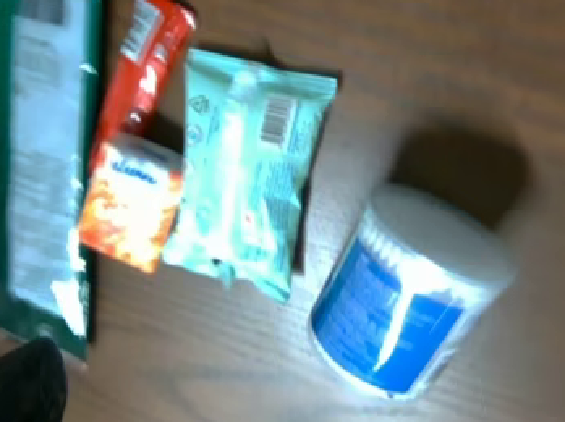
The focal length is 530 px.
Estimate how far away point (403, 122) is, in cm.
28.9
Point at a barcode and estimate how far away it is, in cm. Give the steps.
Location: (148, 15)
Edge pixels: (132, 61), (150, 4)
Size in the image = sqrt((150 - 132)**2 + (61 - 4)**2) = 60 px
Real size ~ 3.4 cm
Depth = focal length * real size / size in the image = 530 * 3.4 / 60 = 30.0 cm
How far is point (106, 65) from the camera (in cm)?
32.0
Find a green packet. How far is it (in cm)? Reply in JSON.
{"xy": [254, 104], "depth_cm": 28.5}
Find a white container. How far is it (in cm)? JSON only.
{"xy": [420, 274], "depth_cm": 22.9}
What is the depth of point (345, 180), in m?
0.31
